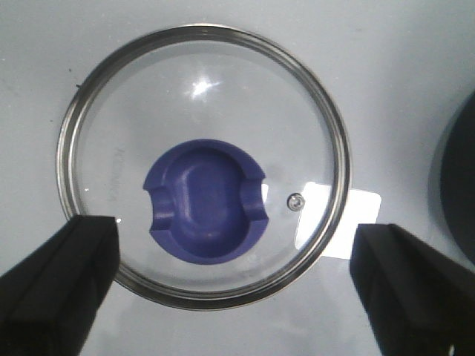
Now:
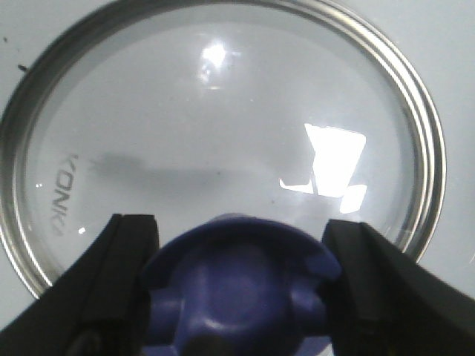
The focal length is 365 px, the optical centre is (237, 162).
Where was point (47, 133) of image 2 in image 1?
[89, 131]
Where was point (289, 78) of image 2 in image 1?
[253, 90]
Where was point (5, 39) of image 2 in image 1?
[70, 70]
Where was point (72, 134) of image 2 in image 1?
[106, 132]
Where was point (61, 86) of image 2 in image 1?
[102, 98]
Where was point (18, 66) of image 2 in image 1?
[76, 85]
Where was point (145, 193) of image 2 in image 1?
hidden
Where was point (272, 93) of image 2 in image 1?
[243, 100]
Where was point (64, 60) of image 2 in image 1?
[105, 80]
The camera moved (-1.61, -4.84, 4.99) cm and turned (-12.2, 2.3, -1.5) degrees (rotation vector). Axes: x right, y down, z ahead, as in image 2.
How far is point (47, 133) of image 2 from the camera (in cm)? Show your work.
In image 1: (89, 131)
Lens distortion: small
Without the rotation = (89, 131) rotated by (12.2, -2.3, 1.5) degrees = (67, 44)
Disparity in y = 44 − 133 = -89 px
Pixels from centre = 44 − 162 = -118 px
Depth = (focal length × move down − pixels from centre × move ahead) / disparity = (365 × (-4.84) − (-118) × 4.99) / (-89) = (-1766.6 − (-588.82)) / (-89) = -1177.78 / (-89) = 13.2 cm
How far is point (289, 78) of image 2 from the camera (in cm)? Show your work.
In image 1: (253, 90)
Lens distortion: small
Without the rotation = (253, 90) rotated by (12.2, -2.3, 1.5) degrees = (242, 5)
Disparity in y = 5 − 78 = -73 px
Pixels from centre = 5 − 162 = -157 px
Depth = (focal length × move down − pixels from centre × move ahead) / disparity = (365 × (-4.84) − (-157) × 4.99) / (-73) = (-1766.6 − (-783.43)) / (-73) = -983.17 / (-73) = 13.5 cm
